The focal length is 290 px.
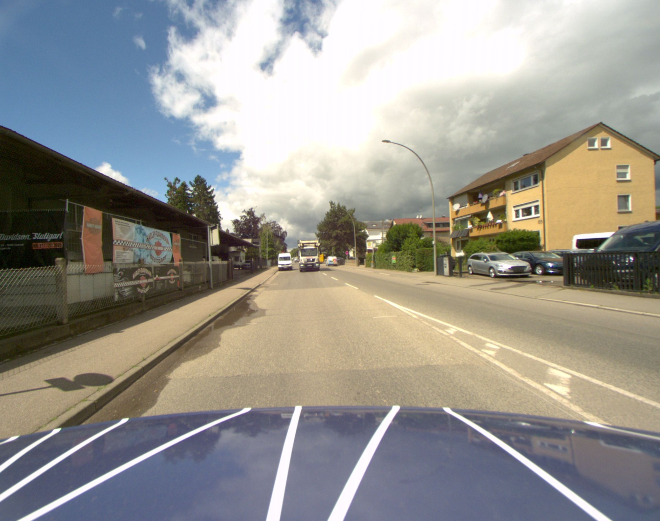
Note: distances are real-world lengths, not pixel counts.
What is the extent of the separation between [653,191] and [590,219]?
6212 mm

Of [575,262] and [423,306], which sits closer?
[423,306]

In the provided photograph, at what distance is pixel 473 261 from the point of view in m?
20.6

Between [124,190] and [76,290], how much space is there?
4254 millimetres

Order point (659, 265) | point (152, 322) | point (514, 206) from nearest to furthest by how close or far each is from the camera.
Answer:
point (152, 322), point (659, 265), point (514, 206)

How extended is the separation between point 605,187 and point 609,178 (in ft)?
3.02

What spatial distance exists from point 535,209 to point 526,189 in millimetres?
2256

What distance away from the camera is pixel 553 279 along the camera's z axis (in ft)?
56.0

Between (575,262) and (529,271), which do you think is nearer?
(575,262)

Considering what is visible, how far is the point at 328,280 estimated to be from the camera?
21.3 meters

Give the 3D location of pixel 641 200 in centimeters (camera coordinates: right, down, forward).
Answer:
(2689, -527, 2859)

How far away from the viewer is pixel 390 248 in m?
32.2

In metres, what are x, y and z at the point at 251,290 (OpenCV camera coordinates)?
(-4.33, 1.63, 15.31)

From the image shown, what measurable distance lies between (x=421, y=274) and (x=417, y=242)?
136 inches

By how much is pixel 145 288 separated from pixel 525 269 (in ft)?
60.7

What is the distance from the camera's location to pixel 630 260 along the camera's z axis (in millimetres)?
10473

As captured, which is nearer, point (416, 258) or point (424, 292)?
point (424, 292)

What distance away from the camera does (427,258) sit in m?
26.1

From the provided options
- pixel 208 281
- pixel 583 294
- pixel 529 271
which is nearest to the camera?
pixel 583 294

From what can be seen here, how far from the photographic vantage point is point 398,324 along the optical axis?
7.22 metres

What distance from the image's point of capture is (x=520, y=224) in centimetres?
3042

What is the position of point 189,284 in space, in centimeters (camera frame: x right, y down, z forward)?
(-731, 123, 1409)

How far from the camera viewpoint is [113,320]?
6.42 metres
